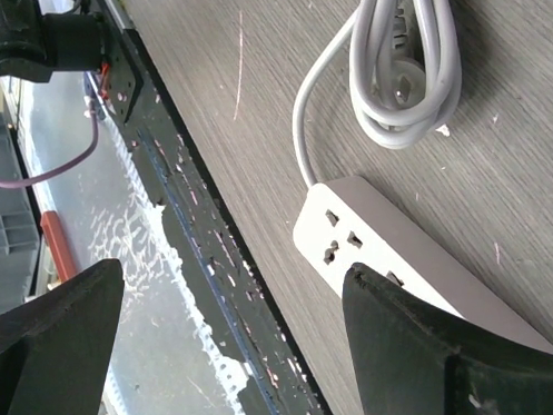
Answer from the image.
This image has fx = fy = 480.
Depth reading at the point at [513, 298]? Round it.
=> about 23 centimetres
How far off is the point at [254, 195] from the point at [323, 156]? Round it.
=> about 8 centimetres
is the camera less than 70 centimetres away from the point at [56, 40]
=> yes
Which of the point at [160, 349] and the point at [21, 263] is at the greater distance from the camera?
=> the point at [21, 263]
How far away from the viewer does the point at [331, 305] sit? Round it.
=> about 32 centimetres
